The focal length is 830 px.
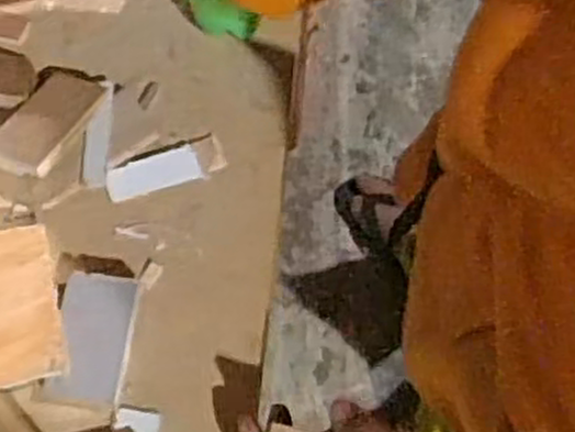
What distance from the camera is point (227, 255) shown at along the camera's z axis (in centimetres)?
53.2

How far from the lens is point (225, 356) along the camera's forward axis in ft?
1.665

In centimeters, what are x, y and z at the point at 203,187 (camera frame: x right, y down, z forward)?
(-5.5, -1.9, 54.4)

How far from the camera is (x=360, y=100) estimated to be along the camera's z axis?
147.4 centimetres

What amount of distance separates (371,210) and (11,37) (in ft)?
2.868

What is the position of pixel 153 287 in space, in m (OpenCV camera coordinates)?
(-0.084, 0.045, 0.517)

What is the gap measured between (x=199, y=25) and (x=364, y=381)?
2.727 ft

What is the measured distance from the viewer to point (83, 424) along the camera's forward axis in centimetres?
48.8

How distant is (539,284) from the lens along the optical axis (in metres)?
0.367

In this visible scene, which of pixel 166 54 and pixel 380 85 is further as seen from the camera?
pixel 380 85

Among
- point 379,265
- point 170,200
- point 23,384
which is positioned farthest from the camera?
point 379,265

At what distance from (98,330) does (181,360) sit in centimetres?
5.4

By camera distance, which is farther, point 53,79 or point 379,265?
point 379,265

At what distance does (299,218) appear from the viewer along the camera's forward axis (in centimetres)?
139.5

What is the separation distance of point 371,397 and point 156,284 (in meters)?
0.826

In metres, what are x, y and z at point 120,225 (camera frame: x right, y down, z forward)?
(-0.108, 0.006, 0.532)

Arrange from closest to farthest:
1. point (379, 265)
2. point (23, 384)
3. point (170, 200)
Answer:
point (23, 384) < point (170, 200) < point (379, 265)

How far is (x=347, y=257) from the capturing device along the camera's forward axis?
1385mm

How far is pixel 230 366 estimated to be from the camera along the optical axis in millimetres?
501

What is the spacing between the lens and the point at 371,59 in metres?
1.504

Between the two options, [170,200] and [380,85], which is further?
[380,85]

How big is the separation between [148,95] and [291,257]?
0.827 m

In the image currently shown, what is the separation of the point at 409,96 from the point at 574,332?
1.169m
